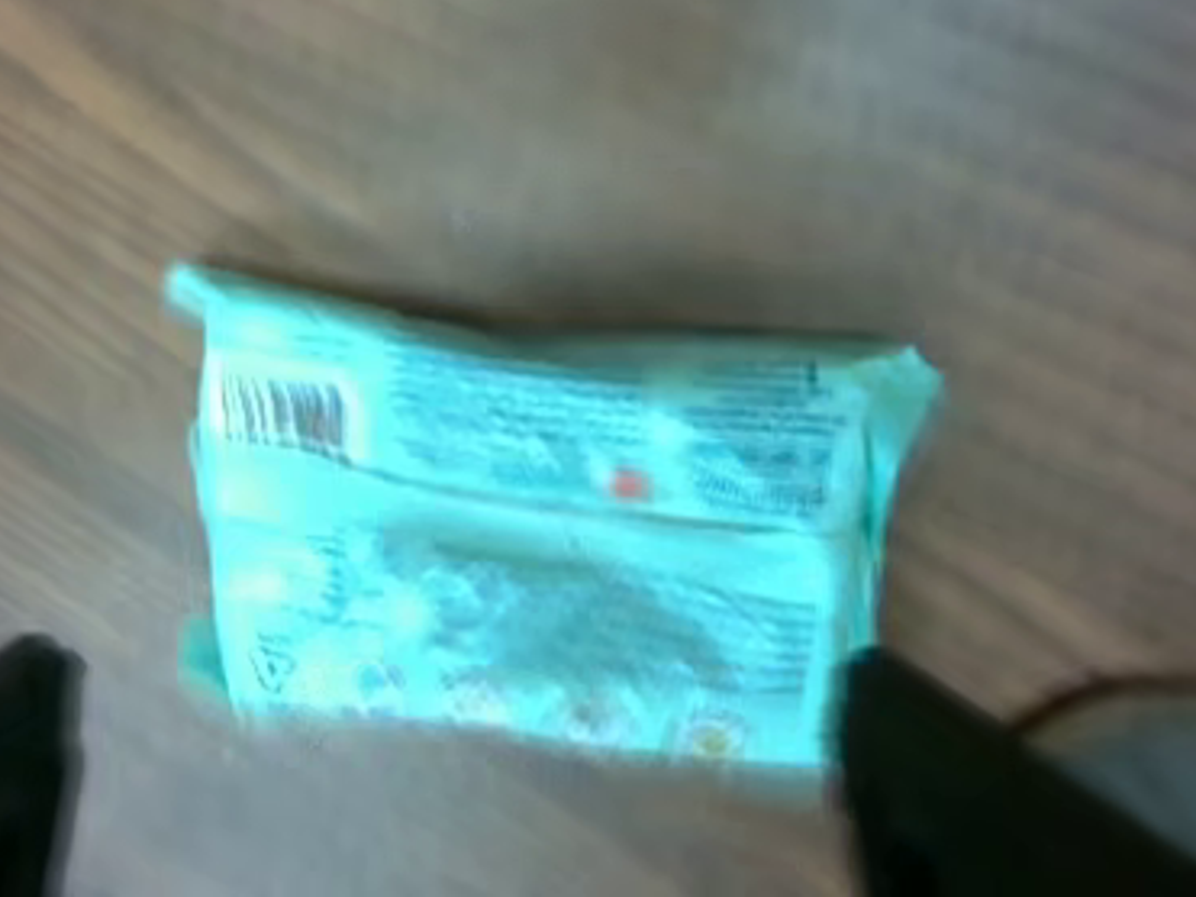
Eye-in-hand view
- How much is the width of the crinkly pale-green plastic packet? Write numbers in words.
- Seven centimetres.
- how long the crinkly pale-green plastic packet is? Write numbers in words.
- Twelve centimetres.
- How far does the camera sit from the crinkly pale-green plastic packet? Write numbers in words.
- Seventeen centimetres.
